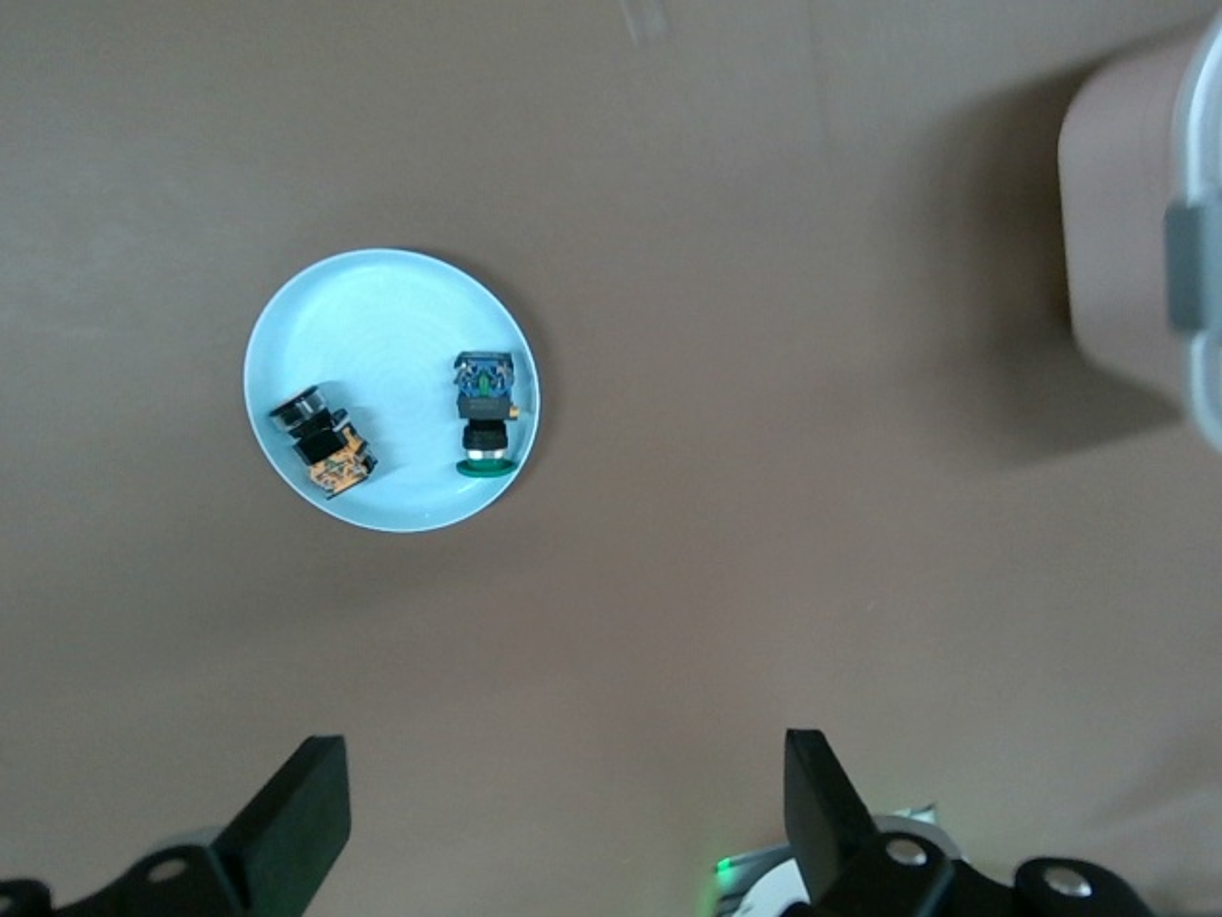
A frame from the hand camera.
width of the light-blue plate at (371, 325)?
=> 18.3 cm
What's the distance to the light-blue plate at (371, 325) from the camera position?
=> 47.1 cm
